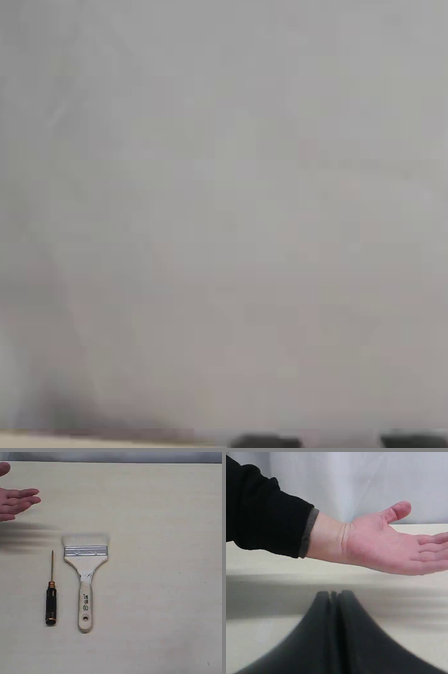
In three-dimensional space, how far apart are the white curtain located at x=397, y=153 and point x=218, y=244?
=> 13.2 centimeters
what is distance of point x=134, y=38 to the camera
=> 66.6 centimeters
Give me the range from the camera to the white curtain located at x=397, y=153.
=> 64.6 centimeters
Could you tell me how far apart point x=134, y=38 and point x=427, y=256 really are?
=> 21.0 centimeters
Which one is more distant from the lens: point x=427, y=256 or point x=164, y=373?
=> point x=164, y=373
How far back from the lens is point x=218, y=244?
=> 71.3 centimeters
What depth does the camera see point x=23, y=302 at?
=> 78.5 centimeters
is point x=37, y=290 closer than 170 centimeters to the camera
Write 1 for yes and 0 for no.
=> 1
